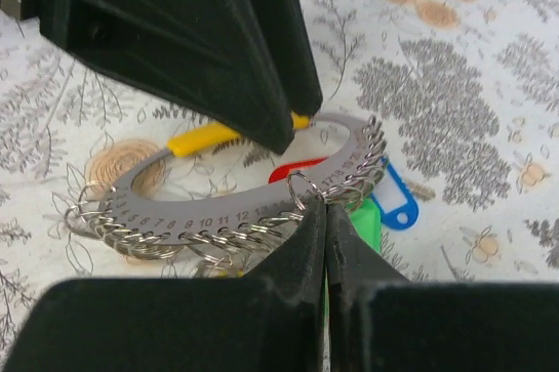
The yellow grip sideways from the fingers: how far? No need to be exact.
58 mm left
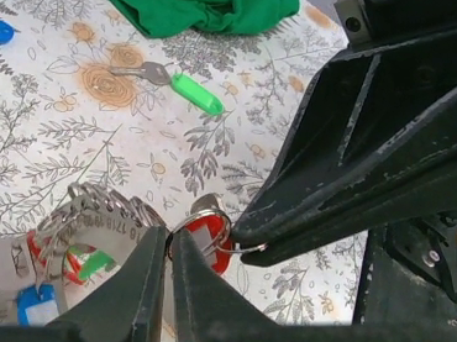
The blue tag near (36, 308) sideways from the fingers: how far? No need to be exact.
53 mm left
